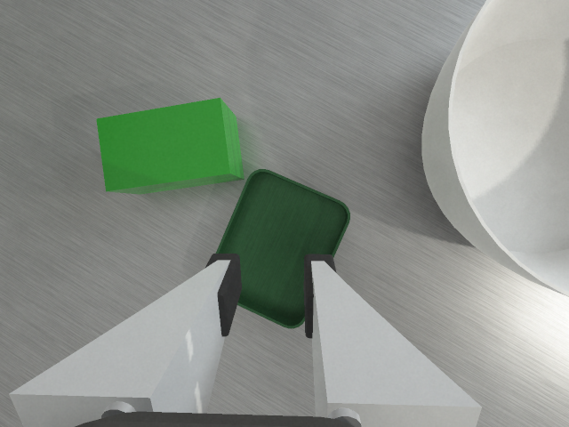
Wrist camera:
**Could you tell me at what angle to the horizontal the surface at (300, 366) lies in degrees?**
approximately 0°

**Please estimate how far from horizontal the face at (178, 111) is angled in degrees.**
approximately 0°

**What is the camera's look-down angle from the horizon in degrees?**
approximately 85°

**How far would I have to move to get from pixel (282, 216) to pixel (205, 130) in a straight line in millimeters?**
approximately 73 mm

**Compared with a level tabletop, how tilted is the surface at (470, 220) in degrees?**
approximately 88°

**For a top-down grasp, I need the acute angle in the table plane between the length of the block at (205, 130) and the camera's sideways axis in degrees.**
approximately 8°

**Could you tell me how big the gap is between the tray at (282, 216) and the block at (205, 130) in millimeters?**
approximately 5 mm

